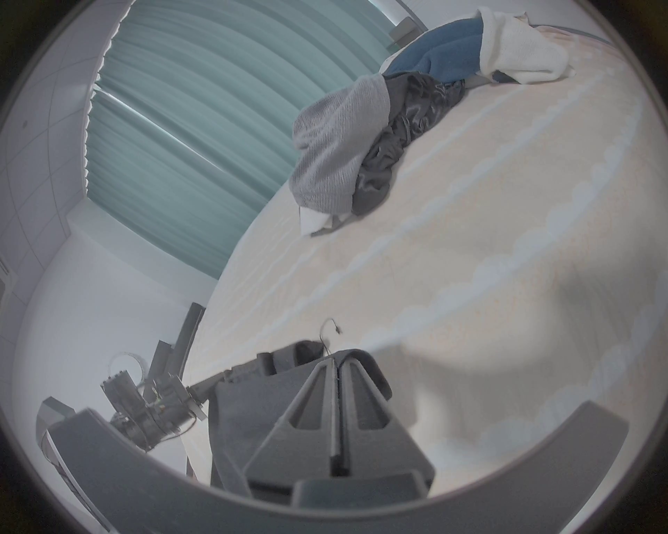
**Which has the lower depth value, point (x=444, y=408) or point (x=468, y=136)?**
Point (x=444, y=408).

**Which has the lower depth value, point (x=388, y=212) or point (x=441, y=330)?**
Point (x=441, y=330).

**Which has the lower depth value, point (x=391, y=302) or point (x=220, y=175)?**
Point (x=391, y=302).

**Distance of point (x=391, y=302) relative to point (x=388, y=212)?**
Approx. 95 mm.

